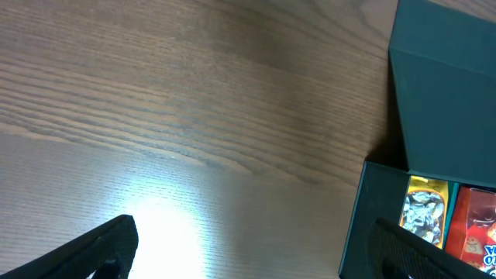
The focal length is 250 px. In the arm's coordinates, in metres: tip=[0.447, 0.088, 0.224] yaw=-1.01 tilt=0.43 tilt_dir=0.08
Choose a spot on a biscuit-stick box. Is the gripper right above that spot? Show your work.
Biscuit-stick box: at (470, 243)
Going straight down, the gripper lands at: (211, 152)
Offset right in the picture ~ 0.331 m
Offset up in the picture ~ -0.114 m
Picture right, in the arm's axes = (cos(yaw), sin(yaw)) = (cos(-1.01), sin(-1.01)) = (0.532, -0.847)
Picture up, in the arm's axes = (-sin(yaw), cos(yaw)) = (0.847, 0.532)
Move = offset right * picture right + offset up * picture up = 0.331 * (0.532, -0.847) + (-0.114) * (0.847, 0.532) = (0.080, -0.341) m
Goal = tip + move = (0.447, 0.088) + (0.080, -0.341) = (0.527, -0.253) m
Length of the move = sqrt(0.080**2 + (-0.341)**2) = 0.350 m
Lined up (within 0.02 m)? 0.350 >= 0.02, so no
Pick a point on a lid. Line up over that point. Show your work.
Lid: at (443, 39)
Going straight down, the gripper lands at: (211, 152)
Offset right in the picture ~ 0.340 m
Offset up in the picture ~ 0.165 m
Picture right, in the arm's axes = (cos(yaw), sin(yaw)) = (cos(-1.01), sin(-1.01)) = (0.532, -0.847)
Picture up, in the arm's axes = (-sin(yaw), cos(yaw)) = (0.847, 0.532)
Move = offset right * picture right + offset up * picture up = 0.340 * (0.532, -0.847) + 0.165 * (0.847, 0.532) = (0.321, -0.200) m
Goal = tip + move = (0.447, 0.088) + (0.321, -0.200) = (0.768, -0.112) m
Length of the move = sqrt(0.321**2 + (-0.200)**2) = 0.378 m
Lined up already (within 0.02 m)? 0.378 >= 0.02, so no
